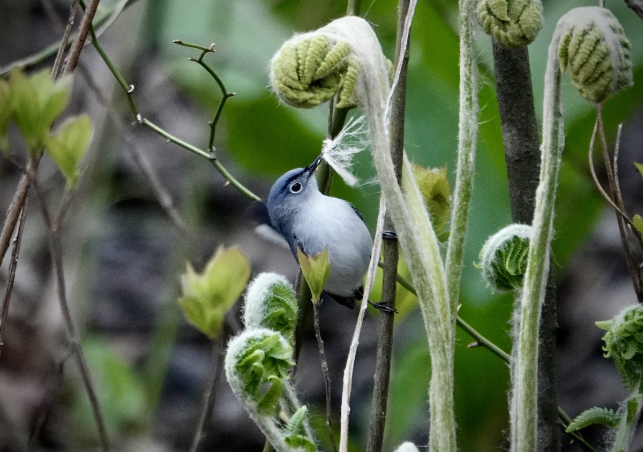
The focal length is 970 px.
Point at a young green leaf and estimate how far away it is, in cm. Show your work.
Location: (213, 290)
Edge pixels: (193, 324), (238, 248)
Span in pixels = sqrt((238 - 193)**2 + (324 - 248)**2) = 88 px
Physical span ~ 4.5 cm
Distance = focal length * physical span / span in pixels = 970 * 4.5 / 88 = 49.6 cm
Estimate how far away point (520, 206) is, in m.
0.625
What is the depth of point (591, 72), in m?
0.453
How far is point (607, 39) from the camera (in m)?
0.451
